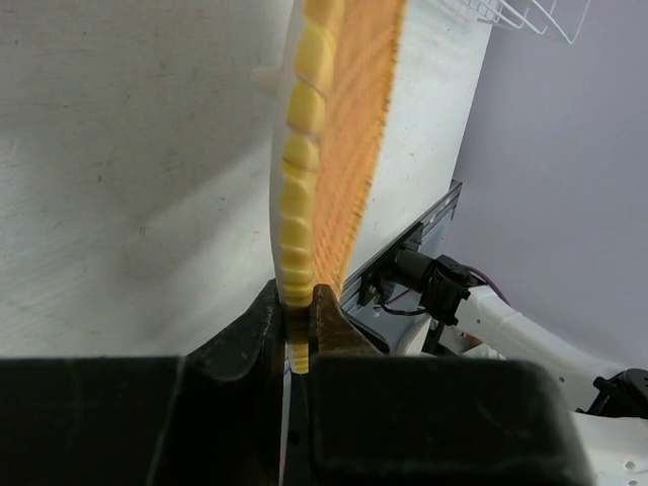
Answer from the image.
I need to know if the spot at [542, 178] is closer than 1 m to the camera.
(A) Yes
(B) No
A
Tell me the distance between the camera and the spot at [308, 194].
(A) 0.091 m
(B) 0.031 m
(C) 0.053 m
A
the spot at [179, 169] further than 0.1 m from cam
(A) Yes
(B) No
A
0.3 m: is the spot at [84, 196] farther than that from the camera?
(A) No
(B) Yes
A
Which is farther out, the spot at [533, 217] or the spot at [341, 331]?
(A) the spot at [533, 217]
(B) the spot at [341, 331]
A
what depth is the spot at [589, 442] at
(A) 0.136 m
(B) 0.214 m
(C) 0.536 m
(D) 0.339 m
D
